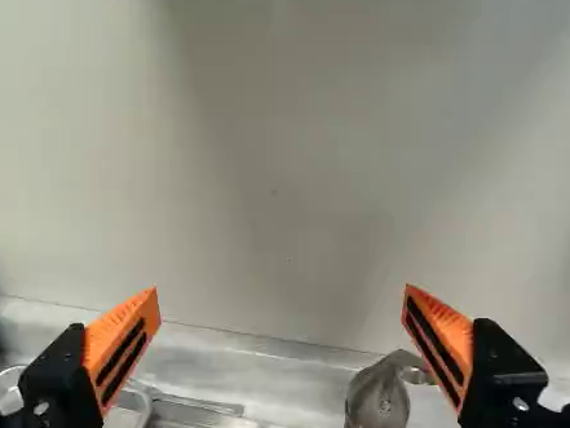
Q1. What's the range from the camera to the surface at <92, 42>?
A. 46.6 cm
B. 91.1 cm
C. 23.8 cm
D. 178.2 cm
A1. C.

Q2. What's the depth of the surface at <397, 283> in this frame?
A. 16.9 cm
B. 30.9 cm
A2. B.

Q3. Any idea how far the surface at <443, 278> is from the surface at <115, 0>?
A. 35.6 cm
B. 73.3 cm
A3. A.

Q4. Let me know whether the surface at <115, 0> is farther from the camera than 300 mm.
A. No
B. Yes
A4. A.

